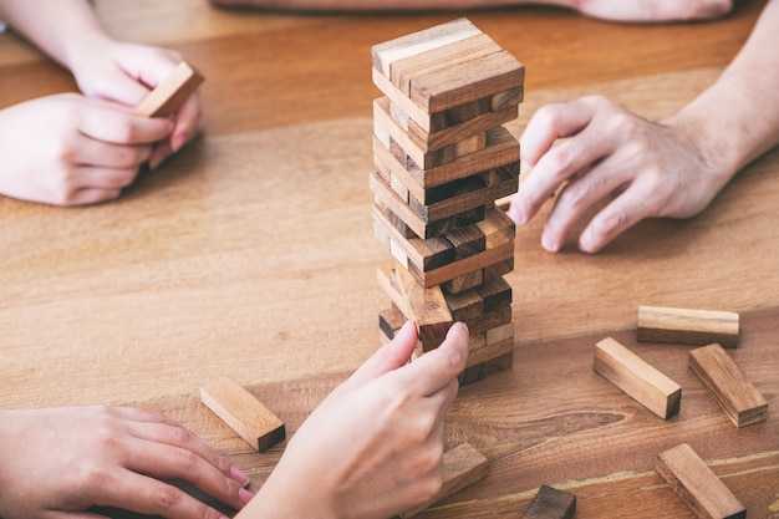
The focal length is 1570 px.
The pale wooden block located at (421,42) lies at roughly 99.7 cm from the camera.
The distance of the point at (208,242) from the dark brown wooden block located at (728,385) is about 41.2 cm.
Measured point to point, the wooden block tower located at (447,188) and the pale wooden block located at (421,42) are 9.4 cm apart.
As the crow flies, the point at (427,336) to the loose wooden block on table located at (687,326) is 19.7 cm.
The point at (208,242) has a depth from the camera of 121.3 cm.
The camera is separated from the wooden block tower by 101.0 cm.
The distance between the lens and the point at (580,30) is 143.8 cm.
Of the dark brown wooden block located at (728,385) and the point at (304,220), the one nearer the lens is the dark brown wooden block located at (728,385).
